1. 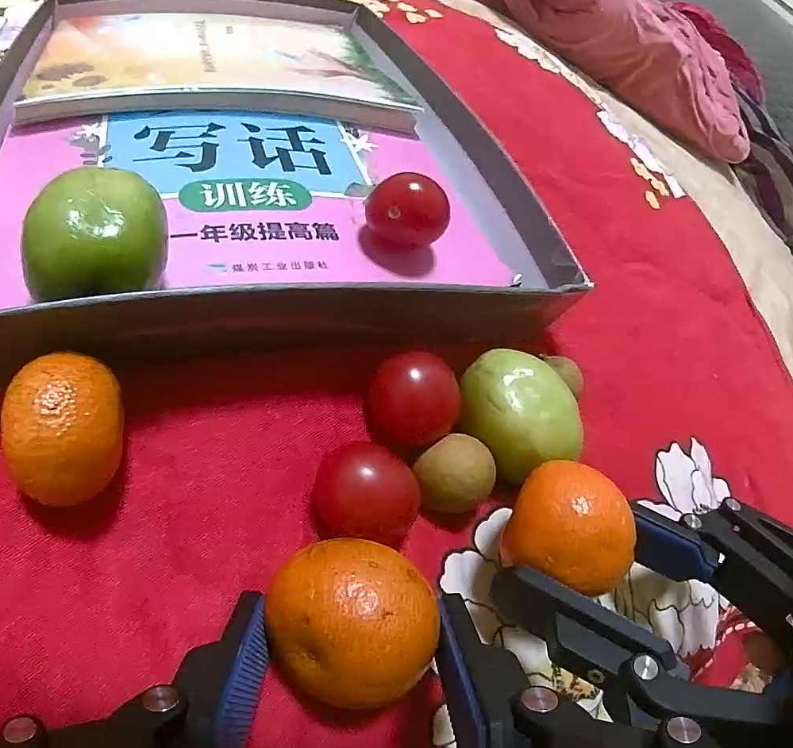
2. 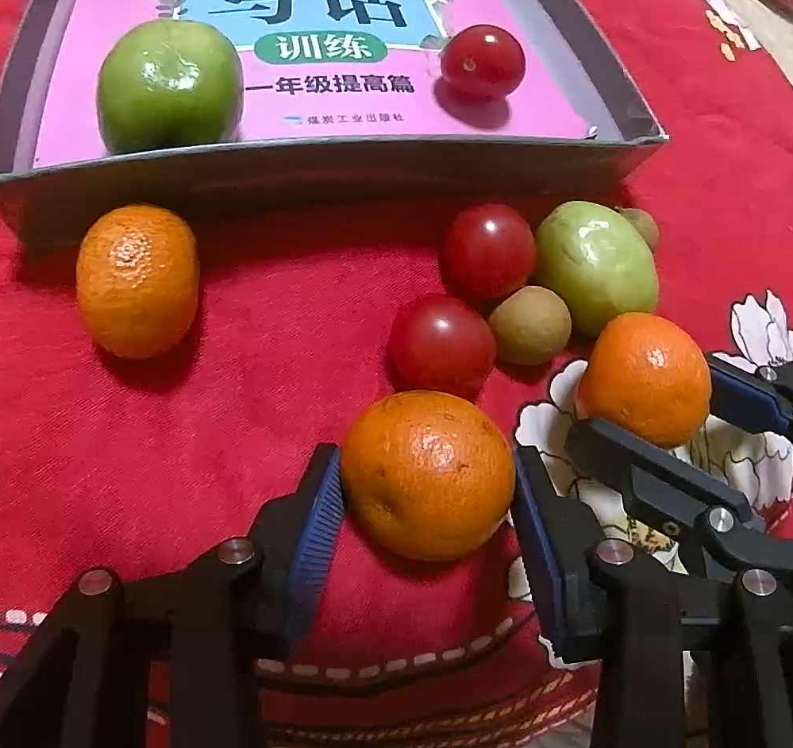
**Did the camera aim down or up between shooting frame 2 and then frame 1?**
Up

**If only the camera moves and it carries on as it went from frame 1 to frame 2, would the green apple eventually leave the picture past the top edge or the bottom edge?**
The top edge

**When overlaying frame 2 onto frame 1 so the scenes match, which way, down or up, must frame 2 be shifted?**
Down

